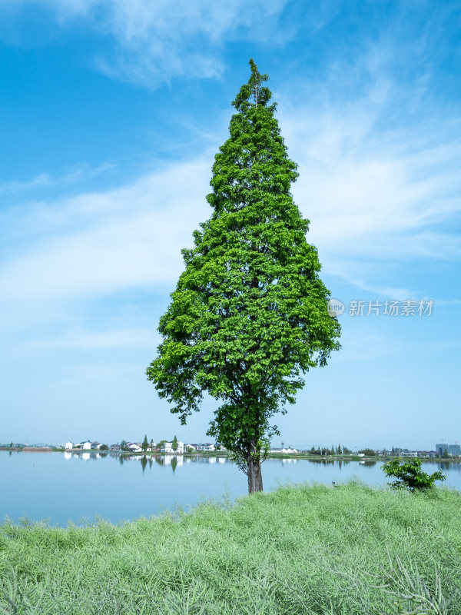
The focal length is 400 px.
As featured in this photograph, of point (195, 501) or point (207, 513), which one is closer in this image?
point (207, 513)

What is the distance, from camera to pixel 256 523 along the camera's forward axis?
7.15 m

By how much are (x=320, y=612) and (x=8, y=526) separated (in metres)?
7.21

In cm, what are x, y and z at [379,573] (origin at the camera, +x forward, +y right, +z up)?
(373, 139, -248)

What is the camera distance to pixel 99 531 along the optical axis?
7.57 meters

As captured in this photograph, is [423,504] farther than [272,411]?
No

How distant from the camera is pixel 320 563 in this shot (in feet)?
12.7

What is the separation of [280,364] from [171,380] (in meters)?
4.28

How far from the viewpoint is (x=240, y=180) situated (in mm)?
17297

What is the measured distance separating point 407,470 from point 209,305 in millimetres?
9968

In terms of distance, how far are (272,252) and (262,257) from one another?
87 cm

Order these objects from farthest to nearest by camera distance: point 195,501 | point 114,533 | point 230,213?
point 230,213 → point 195,501 → point 114,533

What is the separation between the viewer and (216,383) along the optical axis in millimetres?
14688

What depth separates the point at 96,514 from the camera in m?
8.53

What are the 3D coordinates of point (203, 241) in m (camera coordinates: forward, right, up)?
(16.48, -1.09, 2.70)

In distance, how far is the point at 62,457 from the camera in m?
76.0

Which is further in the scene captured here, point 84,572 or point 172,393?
point 172,393

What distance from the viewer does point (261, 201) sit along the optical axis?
16125 millimetres

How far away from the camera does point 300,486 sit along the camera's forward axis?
13508mm

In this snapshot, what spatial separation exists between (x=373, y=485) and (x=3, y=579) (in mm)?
12362

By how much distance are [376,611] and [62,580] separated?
11.0ft

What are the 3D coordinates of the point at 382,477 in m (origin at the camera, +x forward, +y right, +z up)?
(16.36, 6.20, -6.92)

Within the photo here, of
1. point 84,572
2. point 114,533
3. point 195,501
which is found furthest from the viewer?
point 195,501
